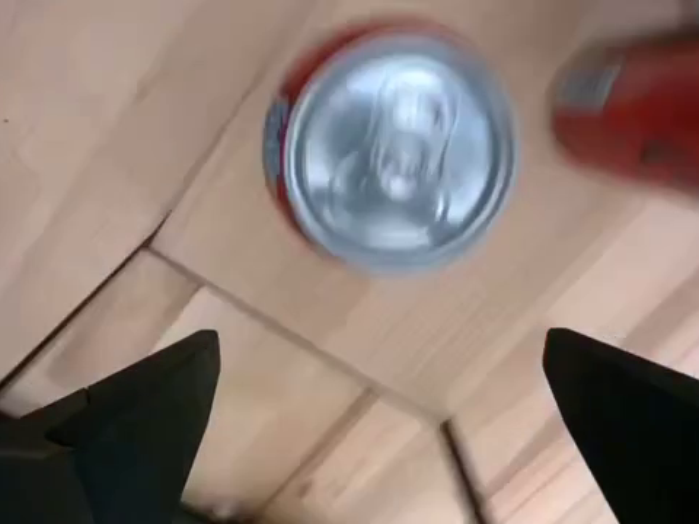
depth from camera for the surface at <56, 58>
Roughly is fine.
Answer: 238 mm or so.
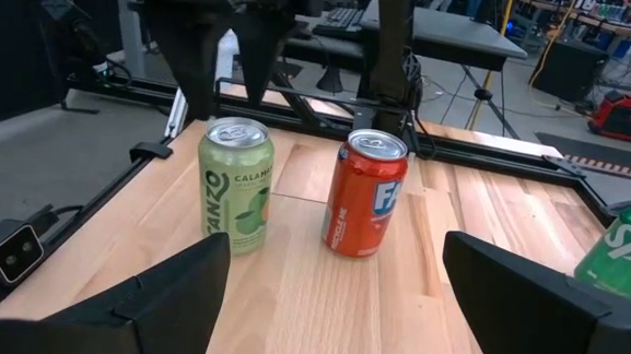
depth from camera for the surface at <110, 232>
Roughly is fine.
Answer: 404 mm or so.
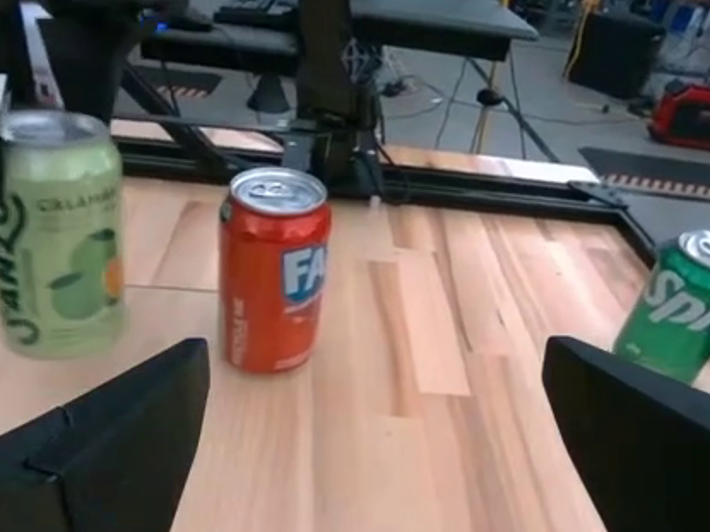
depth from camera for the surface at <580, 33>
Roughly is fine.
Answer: 4122 mm or so.
